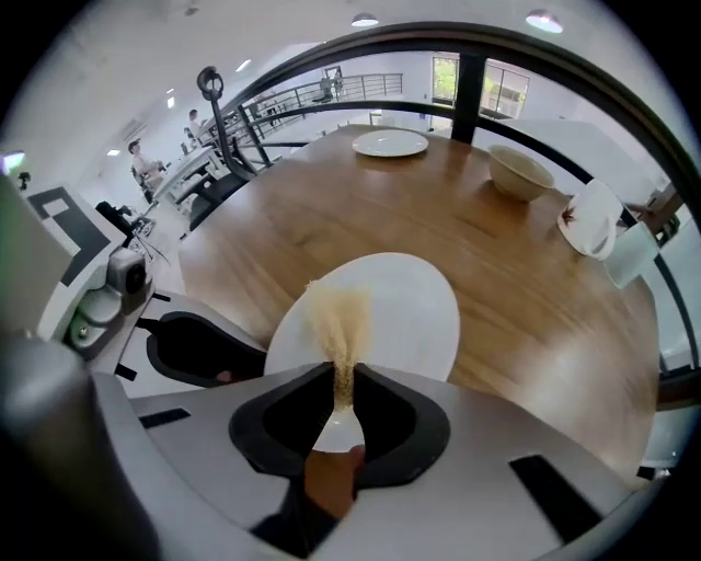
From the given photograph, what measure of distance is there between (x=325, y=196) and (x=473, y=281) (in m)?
0.216

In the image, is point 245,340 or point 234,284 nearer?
point 245,340

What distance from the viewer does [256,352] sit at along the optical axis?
4.81 inches

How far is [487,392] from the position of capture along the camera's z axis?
92 mm

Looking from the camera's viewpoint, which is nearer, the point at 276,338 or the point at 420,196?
the point at 276,338

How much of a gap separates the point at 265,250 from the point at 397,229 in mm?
163

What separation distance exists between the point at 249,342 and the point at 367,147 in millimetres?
380

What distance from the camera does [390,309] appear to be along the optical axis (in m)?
0.131

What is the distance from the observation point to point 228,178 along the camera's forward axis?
2.508ft

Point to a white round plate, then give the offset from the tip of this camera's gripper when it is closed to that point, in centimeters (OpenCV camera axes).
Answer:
[405,308], offset (5.4, -3.3, 2.1)

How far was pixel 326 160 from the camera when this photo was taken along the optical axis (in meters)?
0.286

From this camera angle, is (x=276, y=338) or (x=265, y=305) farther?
(x=265, y=305)

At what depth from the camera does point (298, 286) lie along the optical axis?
166 millimetres

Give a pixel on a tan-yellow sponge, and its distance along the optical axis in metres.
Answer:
(337,319), 0.119 metres

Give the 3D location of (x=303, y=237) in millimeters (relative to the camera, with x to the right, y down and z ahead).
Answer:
(-53, -57, 196)

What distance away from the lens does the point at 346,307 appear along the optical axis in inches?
4.86

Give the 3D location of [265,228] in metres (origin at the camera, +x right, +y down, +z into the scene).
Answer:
(-0.117, -0.080, 0.220)

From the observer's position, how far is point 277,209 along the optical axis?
23.6cm
